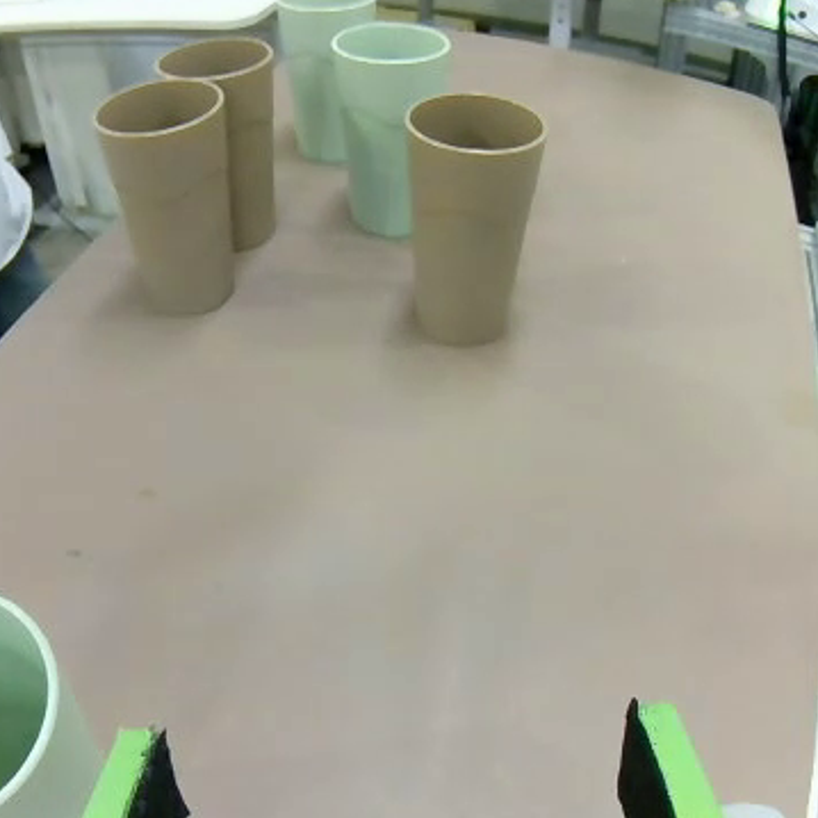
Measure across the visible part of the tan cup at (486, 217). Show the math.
Physical size ≈ 7.2 cm
Edges: (413, 221), (527, 216)
Size in pixels = sqrt((527 - 413)^2 + (221 - 216)^2) = 114 px
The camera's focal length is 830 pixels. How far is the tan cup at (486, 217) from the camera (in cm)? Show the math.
Distance = focal length * physical size / size in pixels = 830 * 7.2 / 114 = 52.4 cm
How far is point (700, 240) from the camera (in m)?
0.653
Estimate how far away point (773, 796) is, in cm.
35.4
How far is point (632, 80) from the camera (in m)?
0.873
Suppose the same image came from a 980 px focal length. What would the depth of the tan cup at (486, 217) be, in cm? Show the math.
Distance = focal length * physical size / size in pixels = 980 * 7.2 / 114 = 61.9 cm
